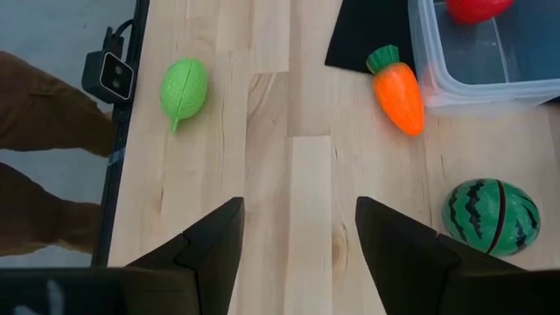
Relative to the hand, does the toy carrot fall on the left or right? right
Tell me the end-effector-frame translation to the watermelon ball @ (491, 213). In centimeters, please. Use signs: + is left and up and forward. [-14.2, -5.1, 7.9]
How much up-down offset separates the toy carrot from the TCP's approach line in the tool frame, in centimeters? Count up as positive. 2.2
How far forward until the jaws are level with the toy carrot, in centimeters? 16.9
